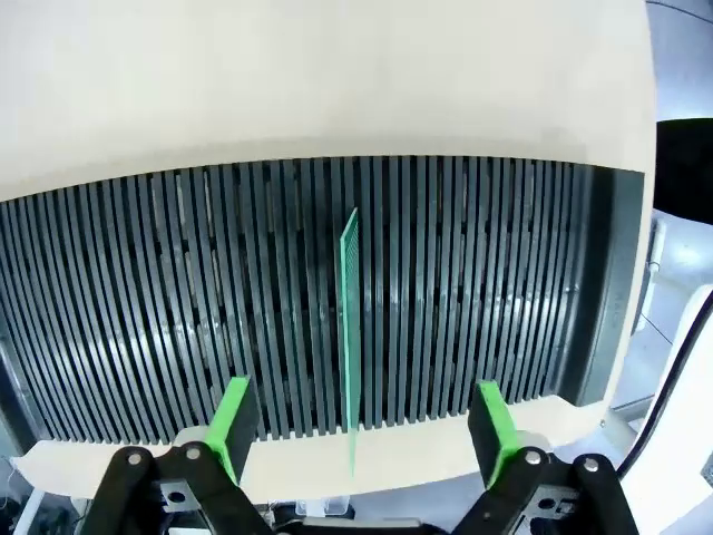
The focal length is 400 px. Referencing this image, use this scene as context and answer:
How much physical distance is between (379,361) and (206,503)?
172 millimetres

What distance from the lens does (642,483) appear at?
43.6 centimetres

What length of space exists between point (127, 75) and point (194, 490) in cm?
22.1

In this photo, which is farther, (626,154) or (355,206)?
(626,154)

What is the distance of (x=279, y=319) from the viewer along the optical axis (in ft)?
0.754

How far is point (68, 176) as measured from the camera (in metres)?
0.197

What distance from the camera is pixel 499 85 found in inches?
8.88

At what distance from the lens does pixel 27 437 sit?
0.206 m

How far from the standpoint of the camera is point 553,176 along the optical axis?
0.229m

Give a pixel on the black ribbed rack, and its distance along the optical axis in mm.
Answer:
(167, 302), 214 mm

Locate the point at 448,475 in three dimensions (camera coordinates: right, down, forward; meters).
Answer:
(0.084, 0.177, 0.323)

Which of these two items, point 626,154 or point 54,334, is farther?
point 626,154

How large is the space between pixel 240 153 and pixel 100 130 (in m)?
0.091

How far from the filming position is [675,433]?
0.414m

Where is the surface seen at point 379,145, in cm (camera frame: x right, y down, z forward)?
(1.4, -7.9, 22.7)

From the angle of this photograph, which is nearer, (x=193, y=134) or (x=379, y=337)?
(x=193, y=134)

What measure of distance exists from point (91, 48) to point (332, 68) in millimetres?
152

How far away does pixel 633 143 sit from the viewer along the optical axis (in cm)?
25.4
